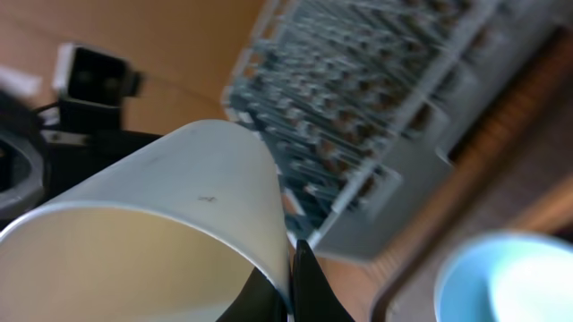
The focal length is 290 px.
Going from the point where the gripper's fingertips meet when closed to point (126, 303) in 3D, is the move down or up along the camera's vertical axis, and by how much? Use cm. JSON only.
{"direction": "down", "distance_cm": 1.9}

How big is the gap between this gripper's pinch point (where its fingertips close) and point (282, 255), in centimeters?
1.9

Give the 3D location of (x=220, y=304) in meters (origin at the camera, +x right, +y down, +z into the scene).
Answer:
(-0.026, 0.060, 0.119)

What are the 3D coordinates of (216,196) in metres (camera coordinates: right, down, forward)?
(-0.018, 0.009, 0.075)

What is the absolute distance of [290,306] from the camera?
0.065m

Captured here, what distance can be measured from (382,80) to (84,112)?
13.81 inches

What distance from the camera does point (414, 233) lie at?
1.051 ft

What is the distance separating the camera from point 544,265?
0.220 meters

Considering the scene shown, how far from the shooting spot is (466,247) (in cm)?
27.2

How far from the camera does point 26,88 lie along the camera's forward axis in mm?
694

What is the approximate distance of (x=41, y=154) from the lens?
0.161 meters

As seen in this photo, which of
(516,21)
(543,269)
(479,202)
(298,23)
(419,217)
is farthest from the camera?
(298,23)

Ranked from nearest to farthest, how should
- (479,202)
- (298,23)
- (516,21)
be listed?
(516,21), (479,202), (298,23)

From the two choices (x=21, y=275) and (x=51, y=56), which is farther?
(x=51, y=56)

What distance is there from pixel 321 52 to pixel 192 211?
0.535 meters

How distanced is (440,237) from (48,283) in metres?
0.312

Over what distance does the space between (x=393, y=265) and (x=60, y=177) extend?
33.1cm

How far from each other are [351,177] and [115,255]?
1.078ft

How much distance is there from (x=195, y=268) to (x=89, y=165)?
0.158 meters

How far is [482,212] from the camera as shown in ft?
0.886

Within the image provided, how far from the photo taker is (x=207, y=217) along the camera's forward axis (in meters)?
0.066

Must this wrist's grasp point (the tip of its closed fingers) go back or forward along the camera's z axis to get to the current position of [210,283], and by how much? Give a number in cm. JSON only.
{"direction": "forward", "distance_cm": 2.9}

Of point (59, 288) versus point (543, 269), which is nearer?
point (59, 288)

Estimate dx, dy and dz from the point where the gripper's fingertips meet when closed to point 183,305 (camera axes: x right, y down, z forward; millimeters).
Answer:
(-41, 25, 24)

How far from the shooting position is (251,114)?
0.659 meters

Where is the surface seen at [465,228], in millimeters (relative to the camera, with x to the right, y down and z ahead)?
(175, 67, 279)

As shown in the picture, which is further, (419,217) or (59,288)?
(419,217)
